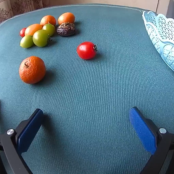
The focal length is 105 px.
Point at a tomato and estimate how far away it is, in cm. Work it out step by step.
Location: (86, 50)
Opposite edges: (76, 51), (96, 49)
Size in the image = sqrt((96 - 76)^2 + (51 - 49)^2) = 20 px
True size: about 2.8 cm
Distance = focal length * true size / size in the image = 105 * 2.8 / 20 = 14.7 cm
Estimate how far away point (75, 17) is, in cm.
27.4
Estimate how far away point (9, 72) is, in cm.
14.7
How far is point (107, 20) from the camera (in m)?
0.253
